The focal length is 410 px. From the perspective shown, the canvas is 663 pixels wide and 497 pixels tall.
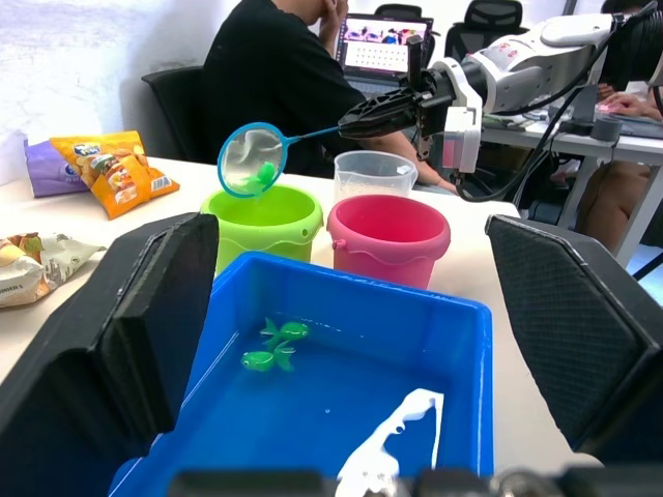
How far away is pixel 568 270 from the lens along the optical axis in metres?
0.07

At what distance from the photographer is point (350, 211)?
42.0 cm

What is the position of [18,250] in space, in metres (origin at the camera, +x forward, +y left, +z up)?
(0.373, 0.289, -0.004)

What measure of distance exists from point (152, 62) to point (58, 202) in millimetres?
481

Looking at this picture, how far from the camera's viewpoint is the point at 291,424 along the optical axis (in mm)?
275

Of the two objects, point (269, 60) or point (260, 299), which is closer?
point (260, 299)

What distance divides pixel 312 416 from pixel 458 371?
11.3 cm

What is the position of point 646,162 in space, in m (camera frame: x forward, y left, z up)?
(0.972, -0.770, 0.205)

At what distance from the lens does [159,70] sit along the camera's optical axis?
0.96 m

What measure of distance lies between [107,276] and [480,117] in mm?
329

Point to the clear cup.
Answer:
[376, 174]

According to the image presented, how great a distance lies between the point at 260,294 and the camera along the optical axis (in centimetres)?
34.3

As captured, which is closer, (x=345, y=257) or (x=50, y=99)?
(x=345, y=257)

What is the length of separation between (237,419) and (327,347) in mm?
98

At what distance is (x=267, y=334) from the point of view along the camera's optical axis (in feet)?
1.14

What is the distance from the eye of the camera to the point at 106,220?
573 millimetres

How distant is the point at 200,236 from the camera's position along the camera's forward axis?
0.278ft

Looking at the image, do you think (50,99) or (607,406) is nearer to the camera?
(607,406)
